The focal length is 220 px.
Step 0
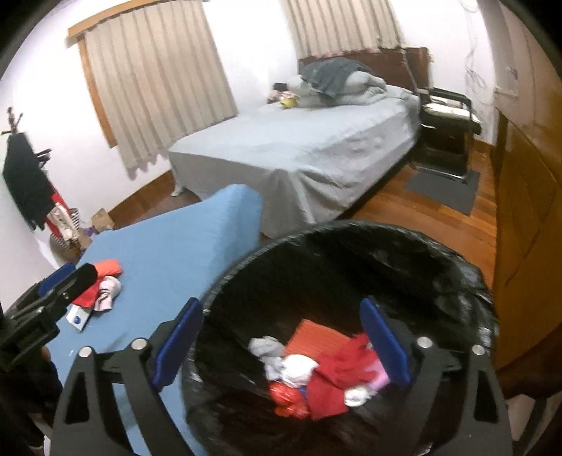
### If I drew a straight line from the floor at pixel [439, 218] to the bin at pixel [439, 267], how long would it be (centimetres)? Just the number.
102.1

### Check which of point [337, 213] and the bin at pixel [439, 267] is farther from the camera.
point [337, 213]

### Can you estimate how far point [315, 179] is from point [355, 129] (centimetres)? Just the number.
41.1

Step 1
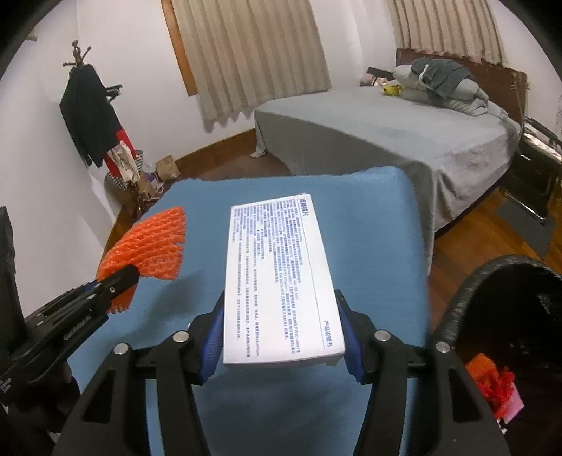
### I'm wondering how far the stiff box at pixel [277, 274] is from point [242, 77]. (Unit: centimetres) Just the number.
246.7

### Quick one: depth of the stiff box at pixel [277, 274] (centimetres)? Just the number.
10.8

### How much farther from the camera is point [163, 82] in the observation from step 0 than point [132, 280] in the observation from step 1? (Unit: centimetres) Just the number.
154.7

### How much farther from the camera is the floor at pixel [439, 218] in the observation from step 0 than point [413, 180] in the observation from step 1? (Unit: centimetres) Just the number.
38.5

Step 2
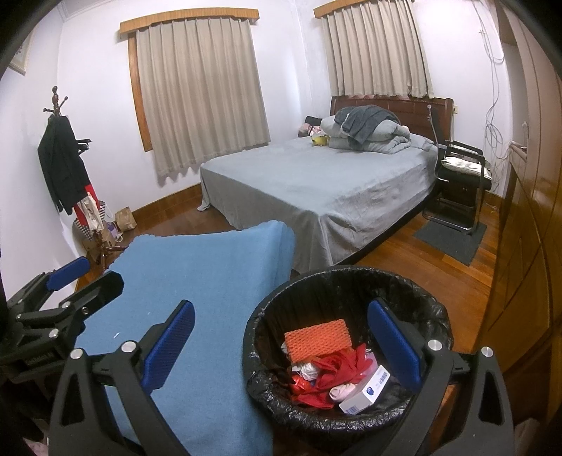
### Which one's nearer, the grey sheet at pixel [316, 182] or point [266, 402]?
point [266, 402]

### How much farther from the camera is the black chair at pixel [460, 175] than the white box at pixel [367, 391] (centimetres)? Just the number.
85.7

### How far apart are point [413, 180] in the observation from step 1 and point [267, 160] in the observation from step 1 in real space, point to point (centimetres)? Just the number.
150.3

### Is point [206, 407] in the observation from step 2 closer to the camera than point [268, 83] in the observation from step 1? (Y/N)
Y

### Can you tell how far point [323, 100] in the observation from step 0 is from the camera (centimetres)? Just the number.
142.9

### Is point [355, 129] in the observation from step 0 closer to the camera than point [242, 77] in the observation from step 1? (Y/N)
Y

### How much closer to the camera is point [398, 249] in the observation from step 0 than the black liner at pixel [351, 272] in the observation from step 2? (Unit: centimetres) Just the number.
17.3

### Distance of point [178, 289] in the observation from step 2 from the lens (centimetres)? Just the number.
47.3

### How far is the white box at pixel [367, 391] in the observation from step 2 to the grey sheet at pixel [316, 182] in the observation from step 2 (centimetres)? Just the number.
95.2

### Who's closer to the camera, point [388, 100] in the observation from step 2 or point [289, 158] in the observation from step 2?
point [289, 158] in the observation from step 2

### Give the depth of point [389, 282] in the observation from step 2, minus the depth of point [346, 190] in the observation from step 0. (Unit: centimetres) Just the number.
-52.7

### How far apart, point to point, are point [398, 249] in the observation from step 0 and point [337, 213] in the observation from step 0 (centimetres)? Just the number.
70.5

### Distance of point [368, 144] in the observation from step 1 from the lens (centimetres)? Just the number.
69.4

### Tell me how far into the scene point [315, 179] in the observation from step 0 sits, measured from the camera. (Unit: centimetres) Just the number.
76.7

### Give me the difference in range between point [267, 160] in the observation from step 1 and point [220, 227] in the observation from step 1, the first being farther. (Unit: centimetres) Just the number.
150.7

